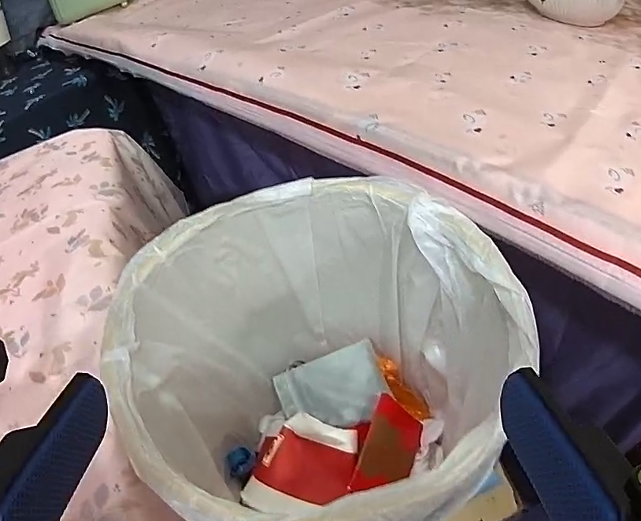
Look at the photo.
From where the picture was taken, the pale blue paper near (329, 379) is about 0.425 m away.
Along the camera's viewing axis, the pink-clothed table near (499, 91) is 0.411 m out.
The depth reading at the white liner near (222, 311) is 0.386 m.
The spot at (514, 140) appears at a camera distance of 0.342 m.
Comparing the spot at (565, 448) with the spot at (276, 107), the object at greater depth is the spot at (276, 107).
